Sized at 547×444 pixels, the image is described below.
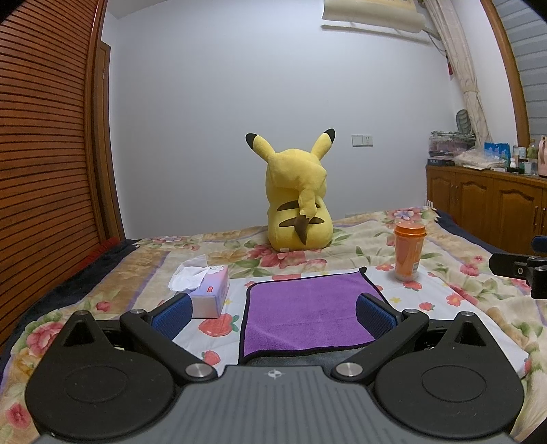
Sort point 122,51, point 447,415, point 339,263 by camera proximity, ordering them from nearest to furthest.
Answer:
point 447,415 → point 339,263 → point 122,51

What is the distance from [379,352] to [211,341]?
41.0cm

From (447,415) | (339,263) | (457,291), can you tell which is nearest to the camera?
(447,415)

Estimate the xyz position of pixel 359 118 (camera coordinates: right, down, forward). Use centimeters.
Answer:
(63.7, -90.3, 173.0)

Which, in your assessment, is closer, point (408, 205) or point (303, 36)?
point (303, 36)

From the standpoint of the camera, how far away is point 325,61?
1595mm

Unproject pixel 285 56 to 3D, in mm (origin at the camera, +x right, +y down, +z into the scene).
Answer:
(65, -1357, 1574)

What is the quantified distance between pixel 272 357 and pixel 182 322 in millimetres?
242

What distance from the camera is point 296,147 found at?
178.3 cm

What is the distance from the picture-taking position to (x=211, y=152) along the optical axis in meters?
1.76

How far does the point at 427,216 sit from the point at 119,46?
2624mm

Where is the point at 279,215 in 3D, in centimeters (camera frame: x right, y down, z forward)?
(1.1, -7.2, 88.3)

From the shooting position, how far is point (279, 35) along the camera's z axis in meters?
1.52

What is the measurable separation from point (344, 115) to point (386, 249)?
4.344 feet

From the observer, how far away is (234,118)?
1.70m

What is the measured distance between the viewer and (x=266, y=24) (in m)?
1.48

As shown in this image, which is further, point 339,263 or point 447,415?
point 339,263

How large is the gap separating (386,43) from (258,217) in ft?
6.13

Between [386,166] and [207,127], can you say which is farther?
[386,166]

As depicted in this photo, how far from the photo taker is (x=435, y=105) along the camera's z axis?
1676 mm

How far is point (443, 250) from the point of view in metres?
0.74

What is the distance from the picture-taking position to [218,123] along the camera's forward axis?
1699 millimetres

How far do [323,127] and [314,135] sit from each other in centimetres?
9.4
